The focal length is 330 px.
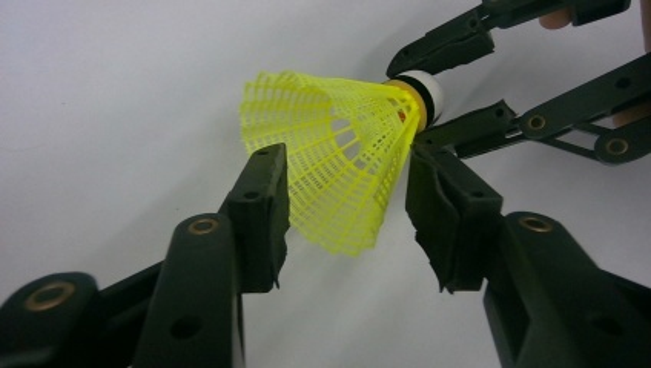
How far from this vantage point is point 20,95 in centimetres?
14.2

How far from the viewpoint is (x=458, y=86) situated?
19.2 centimetres

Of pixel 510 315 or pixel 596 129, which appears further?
pixel 596 129

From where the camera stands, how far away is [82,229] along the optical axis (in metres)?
0.138

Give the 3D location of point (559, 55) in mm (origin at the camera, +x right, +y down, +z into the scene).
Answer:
(151, -83, 213)

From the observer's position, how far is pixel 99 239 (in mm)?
139

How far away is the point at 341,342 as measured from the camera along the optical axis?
152 mm

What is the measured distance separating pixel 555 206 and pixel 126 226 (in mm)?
224

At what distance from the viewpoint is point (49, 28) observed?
5.89 inches

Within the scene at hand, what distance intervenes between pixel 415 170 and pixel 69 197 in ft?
0.461

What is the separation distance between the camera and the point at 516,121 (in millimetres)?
116

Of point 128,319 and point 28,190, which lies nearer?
point 128,319

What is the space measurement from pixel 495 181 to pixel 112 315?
0.185 m

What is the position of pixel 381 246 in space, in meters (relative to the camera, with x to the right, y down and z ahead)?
(0.028, 0.031, 0.165)

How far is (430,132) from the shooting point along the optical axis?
5.21 inches

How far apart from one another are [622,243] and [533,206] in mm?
64

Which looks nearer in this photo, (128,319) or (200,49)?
(128,319)
